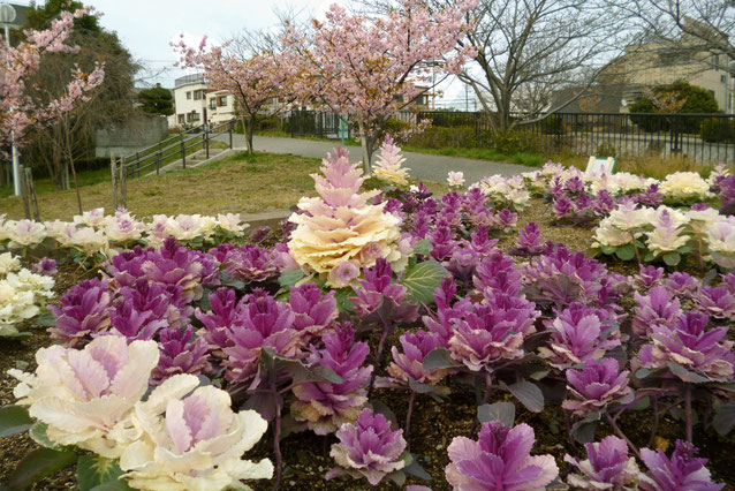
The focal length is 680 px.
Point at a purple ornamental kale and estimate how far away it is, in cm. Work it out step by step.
Pixel: (331, 394)
Endpoints: (316, 432), (354, 330)
Apparent span = √((354 − 316)² + (432 − 330)²) = 109 px
Physical span ≈ 22.9 cm
Distance = focal length × physical span / apparent span = 680 × 22.9 / 109 = 142.9 cm
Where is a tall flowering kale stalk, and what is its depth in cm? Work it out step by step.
Pixel: (342, 226)
Endpoints: (336, 149), (346, 285)
Apparent span = √((346 − 336)² + (285 − 149)²) = 136 px
Physical span ≈ 32.3 cm
Distance = focal length × physical span / apparent span = 680 × 32.3 / 136 = 161.5 cm
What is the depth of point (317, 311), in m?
1.478
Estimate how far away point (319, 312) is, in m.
1.478
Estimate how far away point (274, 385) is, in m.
1.412
